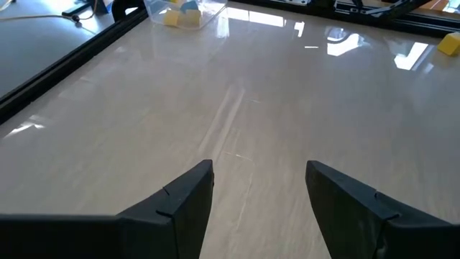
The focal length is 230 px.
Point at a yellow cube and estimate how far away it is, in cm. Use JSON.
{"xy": [449, 45], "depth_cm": 44.6}
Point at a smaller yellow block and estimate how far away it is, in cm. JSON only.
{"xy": [171, 15], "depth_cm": 46.7}
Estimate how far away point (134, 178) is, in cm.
25.5
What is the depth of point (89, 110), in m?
0.319
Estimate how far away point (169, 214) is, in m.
0.060
